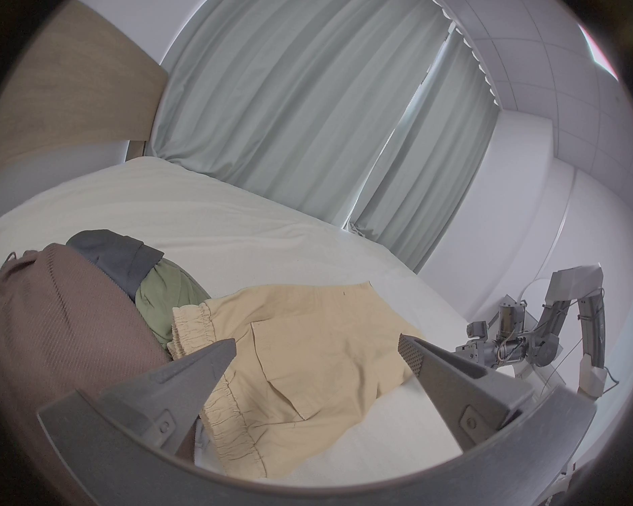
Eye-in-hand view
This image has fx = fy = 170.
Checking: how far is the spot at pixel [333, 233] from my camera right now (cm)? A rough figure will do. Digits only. 106
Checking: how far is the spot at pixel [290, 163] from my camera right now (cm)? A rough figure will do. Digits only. 102
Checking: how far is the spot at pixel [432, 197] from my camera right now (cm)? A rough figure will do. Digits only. 152
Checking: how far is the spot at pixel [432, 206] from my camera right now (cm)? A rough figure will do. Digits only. 160
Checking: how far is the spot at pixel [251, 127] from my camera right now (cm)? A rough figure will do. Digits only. 81
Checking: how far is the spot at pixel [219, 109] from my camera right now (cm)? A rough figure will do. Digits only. 70
